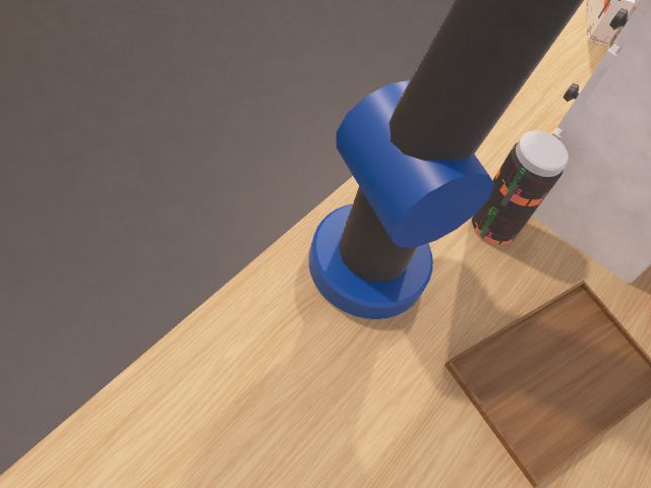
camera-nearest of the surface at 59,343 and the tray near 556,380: tray near 556,380
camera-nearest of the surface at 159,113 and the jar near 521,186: jar near 521,186
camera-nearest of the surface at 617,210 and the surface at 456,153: surface at 456,153
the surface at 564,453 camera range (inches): 28.4
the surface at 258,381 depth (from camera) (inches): 27.9
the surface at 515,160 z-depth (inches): 30.1
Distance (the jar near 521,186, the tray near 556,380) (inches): 8.9
